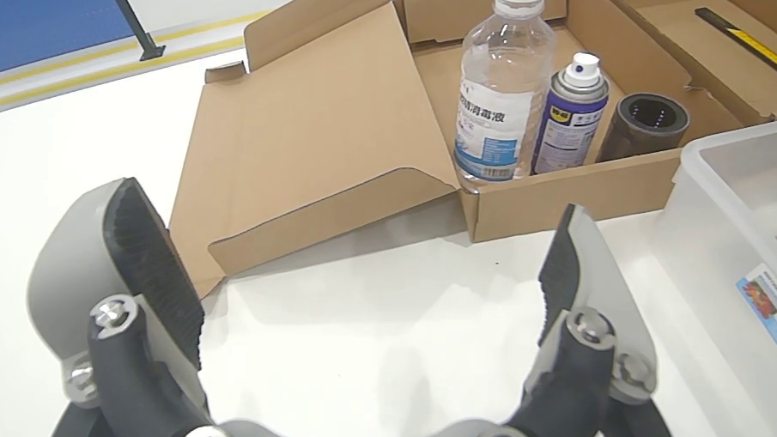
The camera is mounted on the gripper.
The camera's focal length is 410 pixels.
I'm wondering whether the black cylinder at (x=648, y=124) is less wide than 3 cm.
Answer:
no
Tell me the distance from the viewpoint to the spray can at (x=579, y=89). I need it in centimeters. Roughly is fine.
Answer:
29 cm
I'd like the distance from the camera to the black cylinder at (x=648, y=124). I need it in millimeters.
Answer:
317 mm
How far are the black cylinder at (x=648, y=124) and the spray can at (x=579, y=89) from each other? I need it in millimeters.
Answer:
75 mm
